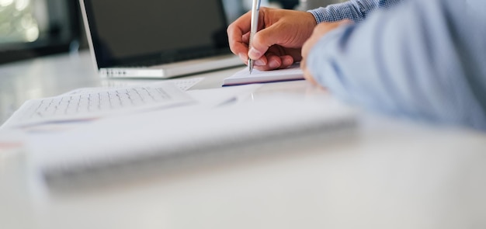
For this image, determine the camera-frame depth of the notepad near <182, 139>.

About 58.9 cm.

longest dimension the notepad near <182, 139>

About 27.0 cm.

